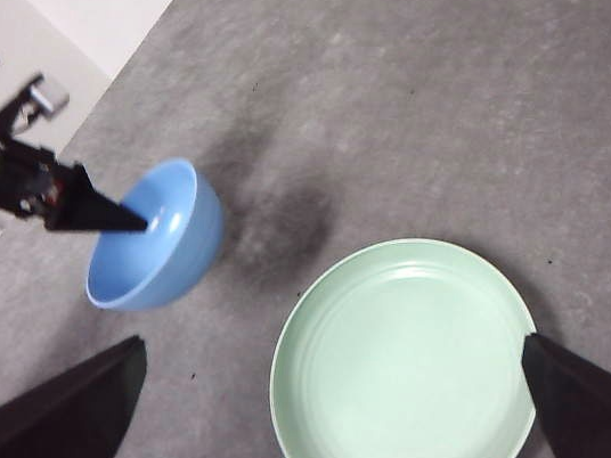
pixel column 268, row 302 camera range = 48 centimetres
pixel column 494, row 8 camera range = 54 centimetres
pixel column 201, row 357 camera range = 48 centimetres
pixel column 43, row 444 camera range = 9 centimetres
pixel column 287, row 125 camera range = 61 centimetres
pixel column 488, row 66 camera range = 50 centimetres
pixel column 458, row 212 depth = 43 centimetres
